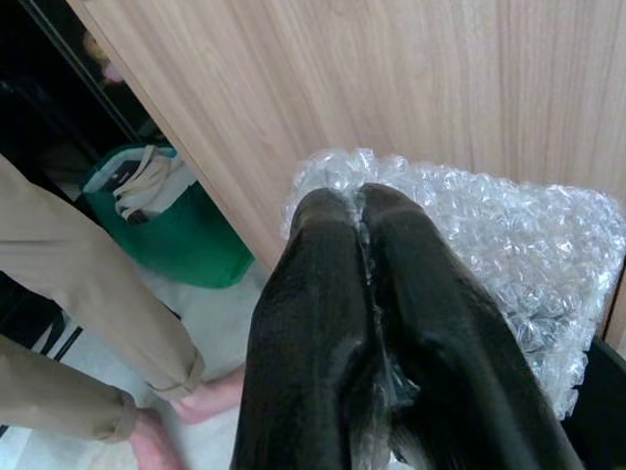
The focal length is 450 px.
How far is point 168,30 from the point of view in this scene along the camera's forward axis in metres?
0.459

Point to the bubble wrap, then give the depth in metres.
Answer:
[508, 259], 0.110 metres

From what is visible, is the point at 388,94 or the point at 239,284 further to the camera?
the point at 239,284

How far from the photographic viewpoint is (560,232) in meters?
0.117

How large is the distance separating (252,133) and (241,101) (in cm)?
5.0

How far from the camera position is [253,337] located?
0.218 ft

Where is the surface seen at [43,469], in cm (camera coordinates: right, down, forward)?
(-56.8, 49.4, 96.0)

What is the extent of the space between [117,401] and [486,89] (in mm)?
822

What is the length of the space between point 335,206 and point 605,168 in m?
0.383

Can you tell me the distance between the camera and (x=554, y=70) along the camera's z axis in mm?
326

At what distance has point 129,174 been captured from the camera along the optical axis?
3.748 ft

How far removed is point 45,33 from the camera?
3.344 ft

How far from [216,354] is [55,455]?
395 mm

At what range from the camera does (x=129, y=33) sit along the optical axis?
0.490 m

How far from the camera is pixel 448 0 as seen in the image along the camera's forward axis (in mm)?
317

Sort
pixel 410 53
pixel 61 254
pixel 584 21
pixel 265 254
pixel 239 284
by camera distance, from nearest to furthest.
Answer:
pixel 584 21 → pixel 410 53 → pixel 61 254 → pixel 265 254 → pixel 239 284

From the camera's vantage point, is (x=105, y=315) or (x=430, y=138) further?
(x=105, y=315)

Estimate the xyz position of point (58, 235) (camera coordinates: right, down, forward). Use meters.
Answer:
(-0.317, 0.000, 0.553)
